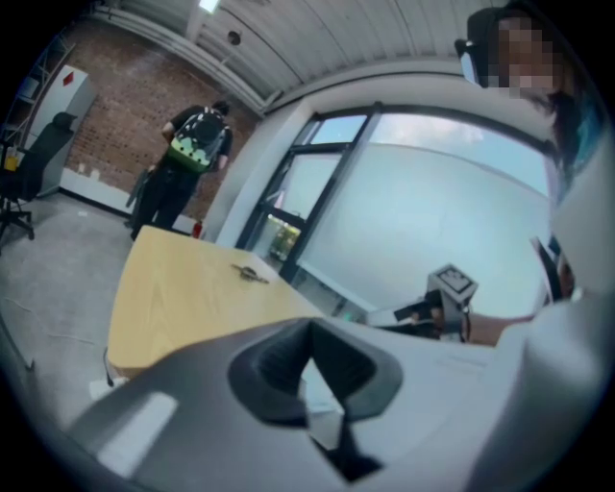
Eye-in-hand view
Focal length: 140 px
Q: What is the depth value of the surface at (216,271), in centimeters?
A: 46 cm
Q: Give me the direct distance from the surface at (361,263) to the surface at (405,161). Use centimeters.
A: 87 cm
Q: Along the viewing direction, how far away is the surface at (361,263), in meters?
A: 0.96 m
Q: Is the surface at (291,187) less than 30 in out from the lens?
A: No
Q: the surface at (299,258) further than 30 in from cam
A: Yes
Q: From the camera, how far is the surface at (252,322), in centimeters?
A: 33 cm
